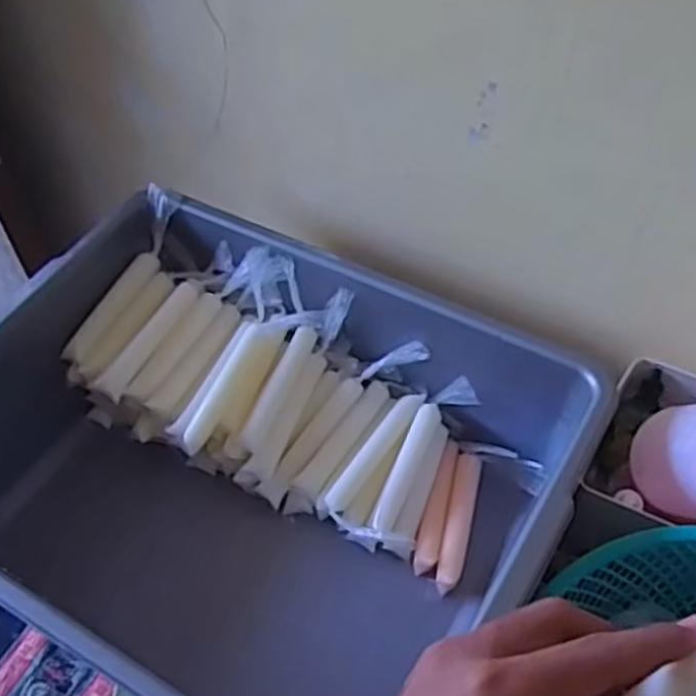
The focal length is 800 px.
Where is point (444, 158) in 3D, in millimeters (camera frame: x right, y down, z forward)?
(62, -121, 532)

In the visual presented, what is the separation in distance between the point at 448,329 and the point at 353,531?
0.15 meters

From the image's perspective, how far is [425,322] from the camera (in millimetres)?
552

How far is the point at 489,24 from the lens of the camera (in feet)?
1.49

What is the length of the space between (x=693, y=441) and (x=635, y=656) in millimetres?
202

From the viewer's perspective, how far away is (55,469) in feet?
1.96

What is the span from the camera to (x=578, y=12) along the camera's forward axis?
422 mm

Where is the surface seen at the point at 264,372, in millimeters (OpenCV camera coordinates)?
(-62, 21, 574)

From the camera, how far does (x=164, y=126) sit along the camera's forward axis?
661 millimetres

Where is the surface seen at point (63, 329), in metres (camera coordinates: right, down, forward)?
(-0.209, -0.011, 0.582)

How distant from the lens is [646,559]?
17.62 inches

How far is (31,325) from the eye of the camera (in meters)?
0.56

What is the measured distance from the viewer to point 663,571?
450mm

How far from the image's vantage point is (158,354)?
57.6 cm
